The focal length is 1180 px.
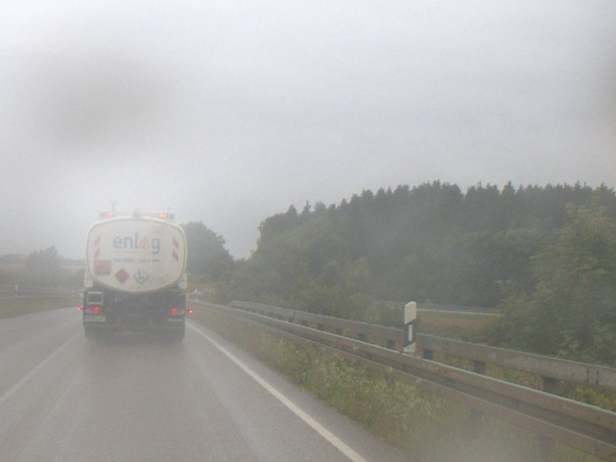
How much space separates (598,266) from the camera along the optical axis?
2307cm

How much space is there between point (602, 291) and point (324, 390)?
8.30 meters

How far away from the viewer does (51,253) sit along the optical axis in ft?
87.8

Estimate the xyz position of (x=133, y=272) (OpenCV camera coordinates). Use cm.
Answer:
(-405, 91, 2704)

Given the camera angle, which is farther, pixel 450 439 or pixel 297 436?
pixel 297 436

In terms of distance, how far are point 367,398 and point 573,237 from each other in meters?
10.7

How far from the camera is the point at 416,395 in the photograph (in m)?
12.4

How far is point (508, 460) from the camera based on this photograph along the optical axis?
27.4ft

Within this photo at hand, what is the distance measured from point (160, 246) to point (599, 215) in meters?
9.81

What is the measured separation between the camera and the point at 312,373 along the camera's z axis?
17536 mm

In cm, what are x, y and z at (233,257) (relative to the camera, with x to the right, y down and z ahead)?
(-172, 58, 2734)

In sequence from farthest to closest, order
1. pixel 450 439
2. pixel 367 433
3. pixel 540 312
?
pixel 540 312
pixel 367 433
pixel 450 439

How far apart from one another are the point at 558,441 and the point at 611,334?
12410 mm

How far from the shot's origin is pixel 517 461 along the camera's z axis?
8515 mm

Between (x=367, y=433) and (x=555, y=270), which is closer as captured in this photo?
(x=367, y=433)

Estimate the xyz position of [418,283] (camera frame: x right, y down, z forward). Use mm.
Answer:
(1238, 563, 13501)

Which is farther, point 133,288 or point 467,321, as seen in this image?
point 133,288

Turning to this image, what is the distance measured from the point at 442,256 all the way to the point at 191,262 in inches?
570

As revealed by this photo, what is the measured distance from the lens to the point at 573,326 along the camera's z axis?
2325 cm

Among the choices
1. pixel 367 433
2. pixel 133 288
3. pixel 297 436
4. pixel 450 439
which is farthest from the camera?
pixel 133 288

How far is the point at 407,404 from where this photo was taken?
12604 millimetres

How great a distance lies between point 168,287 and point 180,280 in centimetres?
37

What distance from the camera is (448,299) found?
13.5 metres
